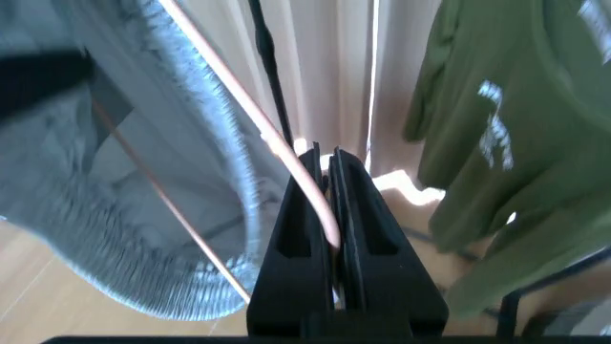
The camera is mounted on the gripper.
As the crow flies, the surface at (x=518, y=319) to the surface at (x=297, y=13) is 1.07 m.
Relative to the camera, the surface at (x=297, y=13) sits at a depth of 0.76 m.
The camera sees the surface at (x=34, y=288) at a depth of 1.26 m.
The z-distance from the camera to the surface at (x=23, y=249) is 1.36 m.
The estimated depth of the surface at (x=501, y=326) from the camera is 0.91 m.
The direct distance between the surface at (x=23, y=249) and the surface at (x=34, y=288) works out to 0.21 m.
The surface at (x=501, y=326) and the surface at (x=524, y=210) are 0.72 m apart.
